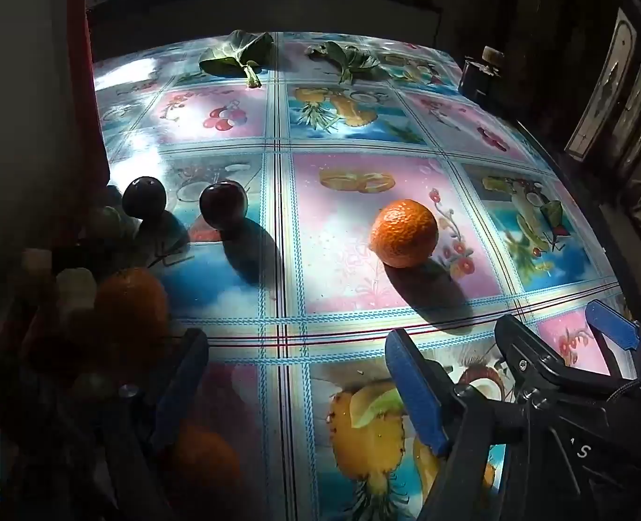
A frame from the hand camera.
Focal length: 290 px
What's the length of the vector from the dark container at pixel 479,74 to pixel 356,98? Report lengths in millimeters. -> 207 millimeters.
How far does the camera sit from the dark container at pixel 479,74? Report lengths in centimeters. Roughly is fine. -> 30 centimeters.
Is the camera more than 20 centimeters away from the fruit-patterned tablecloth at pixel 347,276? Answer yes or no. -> No.
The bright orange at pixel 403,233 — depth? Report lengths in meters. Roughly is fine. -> 0.13 meters.
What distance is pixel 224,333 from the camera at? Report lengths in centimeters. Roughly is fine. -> 12 centimeters.
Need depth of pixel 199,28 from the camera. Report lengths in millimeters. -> 810 millimeters.
